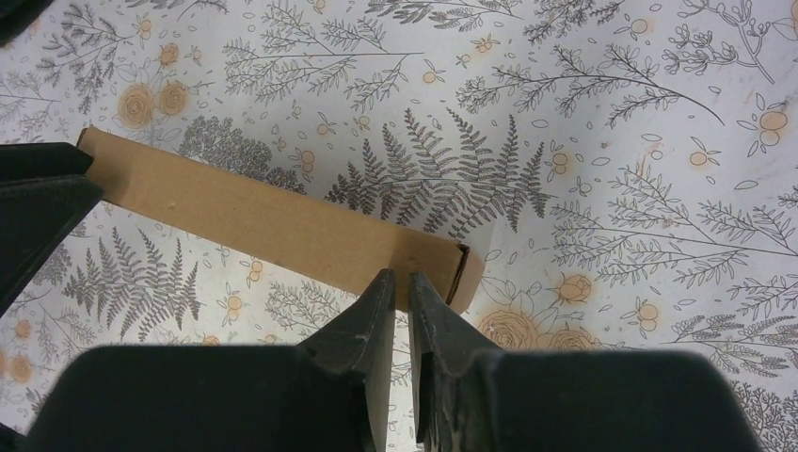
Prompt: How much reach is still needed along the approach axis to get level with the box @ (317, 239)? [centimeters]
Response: 2.1 cm

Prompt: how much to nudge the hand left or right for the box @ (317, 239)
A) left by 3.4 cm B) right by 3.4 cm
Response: A

